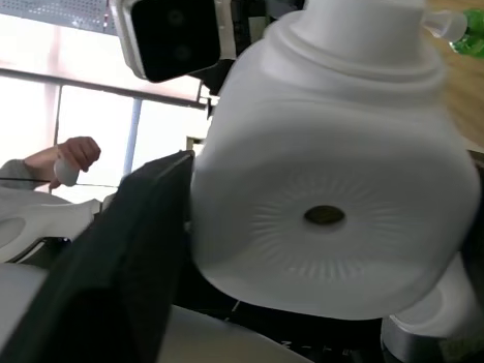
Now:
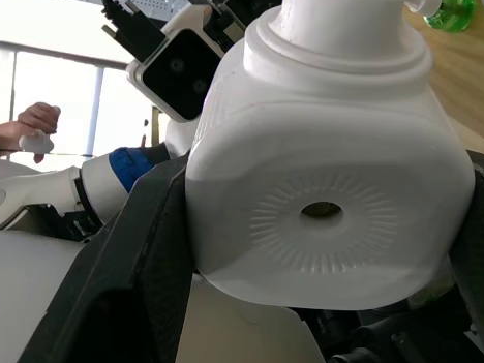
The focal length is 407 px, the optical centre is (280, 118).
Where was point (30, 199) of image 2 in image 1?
[48, 230]
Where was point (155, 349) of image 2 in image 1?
on the gripper
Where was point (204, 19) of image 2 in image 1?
moved
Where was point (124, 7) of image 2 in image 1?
moved
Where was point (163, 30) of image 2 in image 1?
moved
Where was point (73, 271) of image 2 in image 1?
on the gripper
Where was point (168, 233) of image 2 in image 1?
on the gripper
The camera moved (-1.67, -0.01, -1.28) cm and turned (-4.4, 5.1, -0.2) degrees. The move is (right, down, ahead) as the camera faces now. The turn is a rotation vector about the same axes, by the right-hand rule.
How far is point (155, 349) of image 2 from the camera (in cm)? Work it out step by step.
In image 1: it moves with the camera, so can't triangulate
Depth ≈ 6.5 cm
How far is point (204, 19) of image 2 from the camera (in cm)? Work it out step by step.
In image 1: it moved, so can't triangulate
Depth ≈ 19.9 cm
